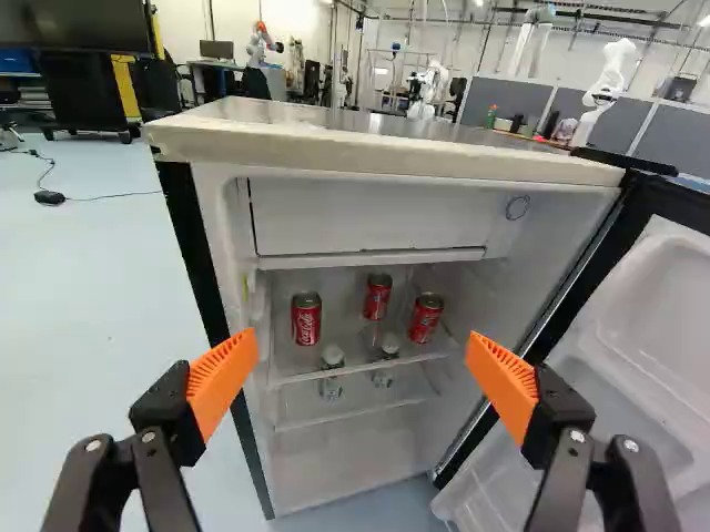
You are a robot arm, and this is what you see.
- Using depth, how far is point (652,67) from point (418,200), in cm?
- Around 859.2 centimeters.
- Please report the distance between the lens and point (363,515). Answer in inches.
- Somewhere near 24.8 inches.
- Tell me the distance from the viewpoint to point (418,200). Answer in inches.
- About 12.9 inches from the camera.
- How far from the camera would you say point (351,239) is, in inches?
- It's about 13.3 inches away.
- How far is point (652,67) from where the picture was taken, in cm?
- Looks like 505.4 centimeters.
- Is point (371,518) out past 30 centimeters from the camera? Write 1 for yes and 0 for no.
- 1
